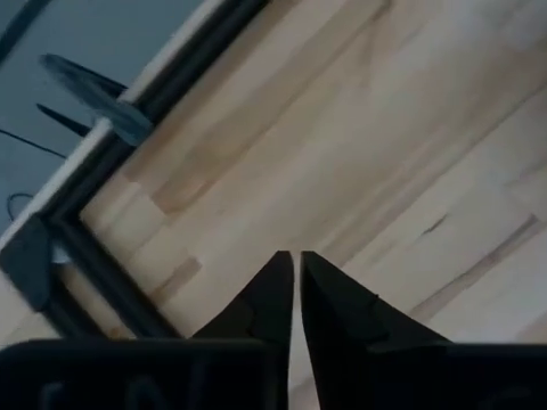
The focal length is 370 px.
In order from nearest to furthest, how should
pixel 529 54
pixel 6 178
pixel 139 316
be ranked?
1. pixel 529 54
2. pixel 139 316
3. pixel 6 178

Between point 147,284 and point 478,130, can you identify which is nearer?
point 478,130

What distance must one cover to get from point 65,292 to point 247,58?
0.815ft

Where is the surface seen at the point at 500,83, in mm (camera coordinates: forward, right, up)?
(249, 153, 82)

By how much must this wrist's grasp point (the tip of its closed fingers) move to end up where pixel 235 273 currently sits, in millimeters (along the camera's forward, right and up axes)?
(180, -39, -34)

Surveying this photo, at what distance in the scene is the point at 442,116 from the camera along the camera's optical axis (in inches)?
10.11

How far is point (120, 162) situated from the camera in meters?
0.30

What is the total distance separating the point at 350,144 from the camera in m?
0.27

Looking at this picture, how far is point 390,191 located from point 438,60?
9.6cm

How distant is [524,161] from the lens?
0.25 meters

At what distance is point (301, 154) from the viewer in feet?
0.91

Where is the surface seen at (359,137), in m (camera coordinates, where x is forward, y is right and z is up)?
(0.268, 0.062, 0.049)

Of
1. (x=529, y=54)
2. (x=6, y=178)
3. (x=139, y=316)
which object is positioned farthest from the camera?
(x=6, y=178)

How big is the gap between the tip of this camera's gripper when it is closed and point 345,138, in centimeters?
18.0

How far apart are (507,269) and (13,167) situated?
1.59 m

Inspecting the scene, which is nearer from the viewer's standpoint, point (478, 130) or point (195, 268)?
point (478, 130)

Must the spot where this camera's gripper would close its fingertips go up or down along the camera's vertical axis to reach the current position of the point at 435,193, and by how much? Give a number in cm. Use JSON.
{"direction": "up", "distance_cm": 2.9}

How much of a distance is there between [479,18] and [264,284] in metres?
0.26

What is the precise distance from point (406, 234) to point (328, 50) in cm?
14.4

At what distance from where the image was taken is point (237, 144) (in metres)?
0.28

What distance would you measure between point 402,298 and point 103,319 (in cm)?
24.6

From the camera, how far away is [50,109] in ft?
4.29

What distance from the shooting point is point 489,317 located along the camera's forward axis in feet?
0.84

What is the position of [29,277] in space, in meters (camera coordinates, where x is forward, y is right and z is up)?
(0.299, -0.202, -0.060)

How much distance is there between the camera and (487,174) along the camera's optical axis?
25.3cm

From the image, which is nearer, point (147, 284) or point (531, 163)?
point (531, 163)

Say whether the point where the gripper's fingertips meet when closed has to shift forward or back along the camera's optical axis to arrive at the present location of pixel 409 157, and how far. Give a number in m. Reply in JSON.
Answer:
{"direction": "forward", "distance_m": 0.152}
